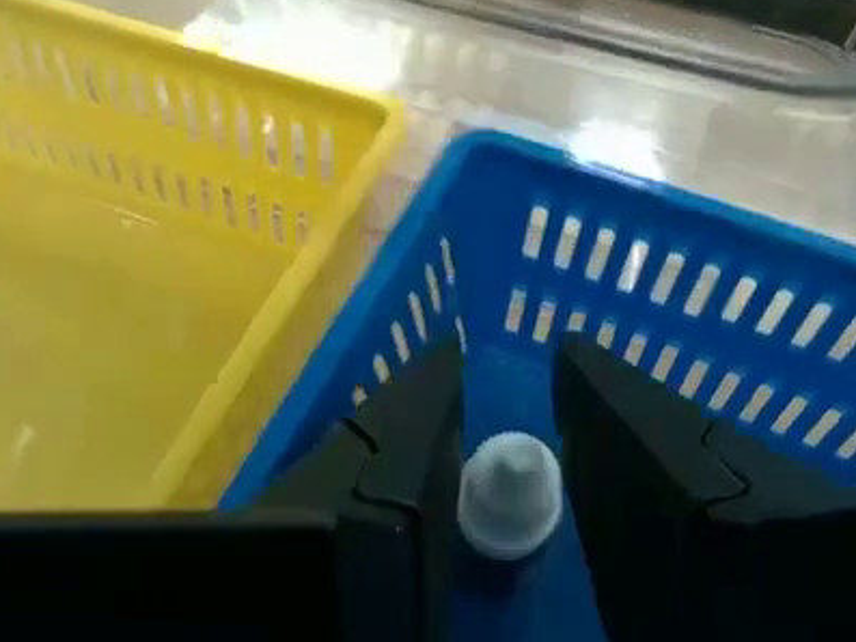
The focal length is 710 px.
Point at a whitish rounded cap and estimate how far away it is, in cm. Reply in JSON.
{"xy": [507, 492], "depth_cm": 10.9}
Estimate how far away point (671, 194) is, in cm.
12.9
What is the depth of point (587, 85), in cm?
24.0
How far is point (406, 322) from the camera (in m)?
0.13
